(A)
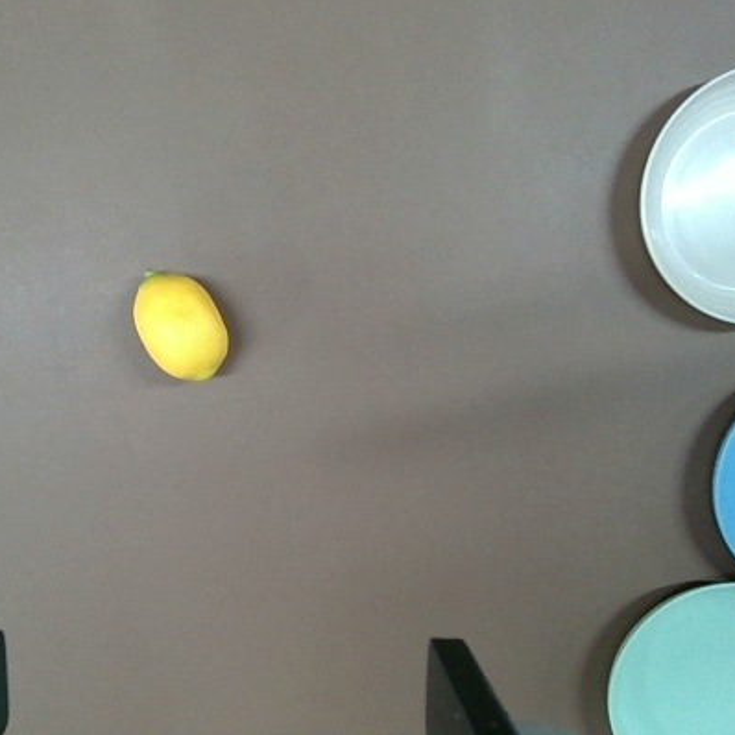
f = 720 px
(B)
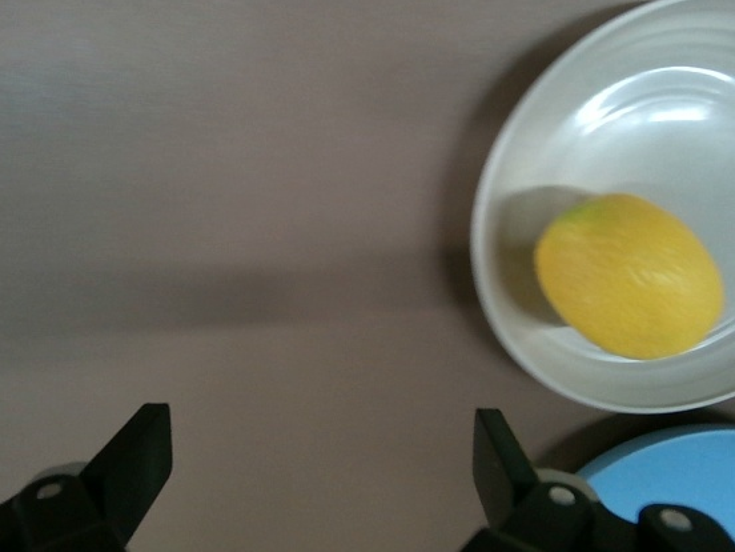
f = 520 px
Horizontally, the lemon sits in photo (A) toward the left.
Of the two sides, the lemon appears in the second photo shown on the right.
